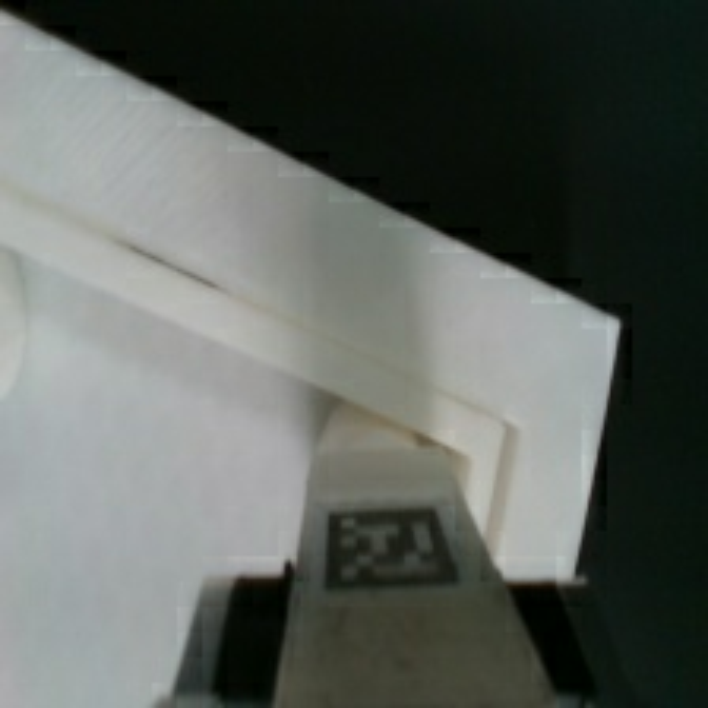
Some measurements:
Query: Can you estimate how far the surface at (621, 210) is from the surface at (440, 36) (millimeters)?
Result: 59 millimeters
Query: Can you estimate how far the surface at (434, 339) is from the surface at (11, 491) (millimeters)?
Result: 122 millimeters
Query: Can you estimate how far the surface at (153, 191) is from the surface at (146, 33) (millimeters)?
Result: 36 millimeters
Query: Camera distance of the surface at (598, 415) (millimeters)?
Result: 120 millimeters
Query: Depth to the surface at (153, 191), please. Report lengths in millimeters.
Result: 110 millimeters
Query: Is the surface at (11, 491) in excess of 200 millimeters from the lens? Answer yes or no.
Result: No
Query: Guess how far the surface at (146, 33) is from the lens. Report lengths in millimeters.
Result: 132 millimeters
